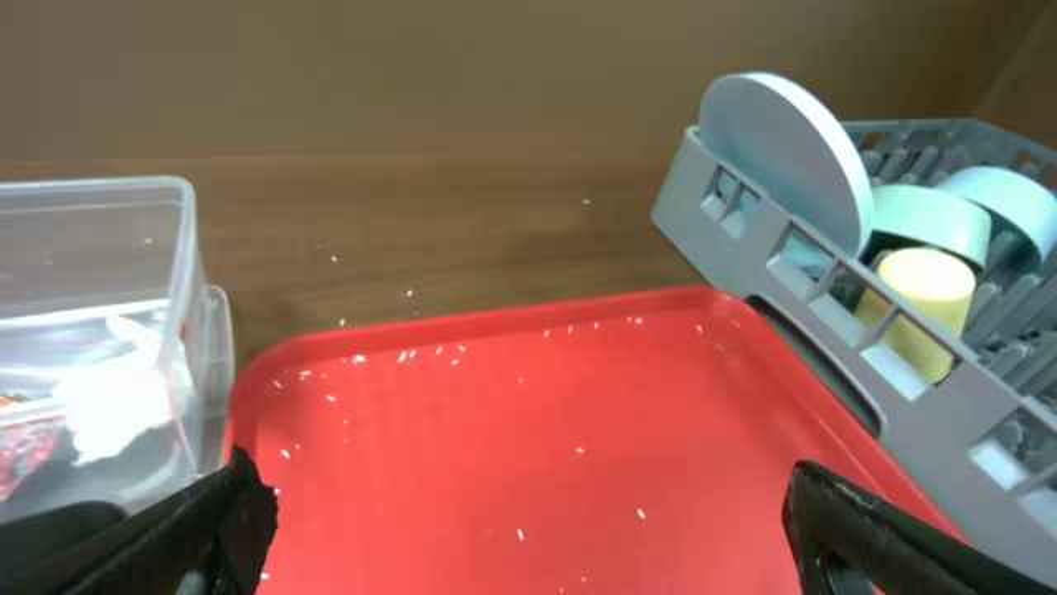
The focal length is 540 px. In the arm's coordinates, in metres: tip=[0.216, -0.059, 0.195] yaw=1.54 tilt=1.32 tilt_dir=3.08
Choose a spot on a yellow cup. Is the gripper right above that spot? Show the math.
Yellow cup: pixel (930, 278)
Going straight down, the gripper lands: below the image
Gap right in the image ≈ 0.295 m
Gap up in the image ≈ 0.240 m
Image right, in the arm's axes = (cos(yaw), sin(yaw)) = (cos(1.54), sin(1.54)) = (0.031, 1.000)
Image up, in the arm's axes = (-sin(yaw), cos(yaw)) = (-1.000, 0.031)
Move = gap right · image right + gap up · image up = 0.295 · (0.031, 1.000) + 0.240 · (-1.000, 0.031) = (-0.231, 0.302) m
New position = tip + move = (0.216, -0.059) + (-0.231, 0.302) = (-0.015, 0.243) m
Length of the move = √((-0.231)² + 0.302²) = 0.380 m
Lined up (within 0.02 m)? 0.380 ≥ 0.02, so no
